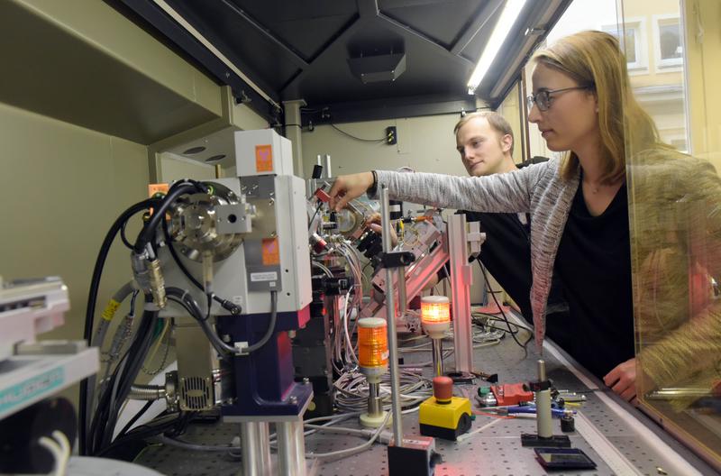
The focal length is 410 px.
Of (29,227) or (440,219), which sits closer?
(29,227)

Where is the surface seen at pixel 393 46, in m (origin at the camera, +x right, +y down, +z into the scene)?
(0.18, -1.07, 2.29)

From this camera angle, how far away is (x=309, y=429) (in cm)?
100

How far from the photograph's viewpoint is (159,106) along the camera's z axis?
156 cm

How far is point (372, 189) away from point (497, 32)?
1389mm

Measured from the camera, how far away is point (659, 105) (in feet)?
2.55

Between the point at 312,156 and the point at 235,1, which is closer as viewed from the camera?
the point at 235,1

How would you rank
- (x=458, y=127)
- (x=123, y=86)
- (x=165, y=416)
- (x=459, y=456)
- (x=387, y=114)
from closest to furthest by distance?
(x=459, y=456)
(x=165, y=416)
(x=123, y=86)
(x=458, y=127)
(x=387, y=114)

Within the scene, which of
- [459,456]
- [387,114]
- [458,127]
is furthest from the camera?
[387,114]

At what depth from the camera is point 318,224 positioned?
119 centimetres

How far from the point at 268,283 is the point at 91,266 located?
970 mm

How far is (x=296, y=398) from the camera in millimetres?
767

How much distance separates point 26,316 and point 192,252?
37cm

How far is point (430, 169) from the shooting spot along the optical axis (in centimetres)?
315

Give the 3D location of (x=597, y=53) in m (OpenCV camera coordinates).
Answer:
(0.62, -0.48, 1.07)

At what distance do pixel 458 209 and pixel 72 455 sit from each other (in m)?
1.35

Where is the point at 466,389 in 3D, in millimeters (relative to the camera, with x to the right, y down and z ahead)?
(309, 444, 1201)

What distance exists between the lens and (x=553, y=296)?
146 centimetres

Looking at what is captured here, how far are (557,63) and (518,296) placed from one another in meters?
1.06

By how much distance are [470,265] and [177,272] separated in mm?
926

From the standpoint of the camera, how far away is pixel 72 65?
1.13m

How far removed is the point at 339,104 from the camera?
315 centimetres
